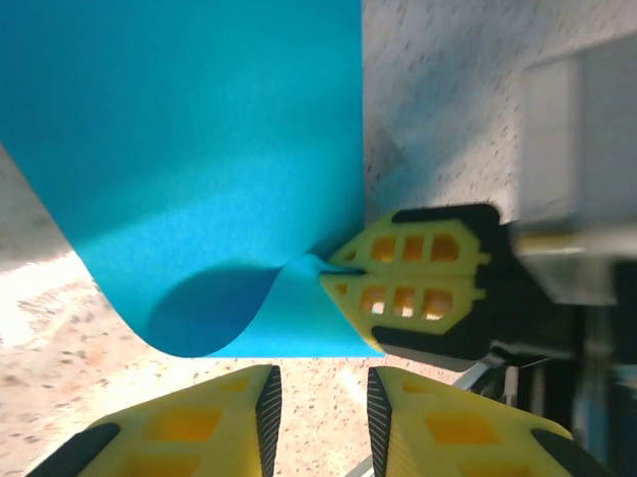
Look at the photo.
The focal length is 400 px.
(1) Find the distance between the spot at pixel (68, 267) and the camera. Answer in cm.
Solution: ~10.3 cm
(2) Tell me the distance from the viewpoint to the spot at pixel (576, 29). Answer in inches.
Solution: ~8.3 in
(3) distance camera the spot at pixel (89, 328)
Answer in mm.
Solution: ~115 mm
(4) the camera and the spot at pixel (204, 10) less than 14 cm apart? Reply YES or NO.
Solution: YES
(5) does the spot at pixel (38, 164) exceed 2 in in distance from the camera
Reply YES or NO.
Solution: YES
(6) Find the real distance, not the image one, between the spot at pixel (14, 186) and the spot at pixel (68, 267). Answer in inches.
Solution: ~1.0 in
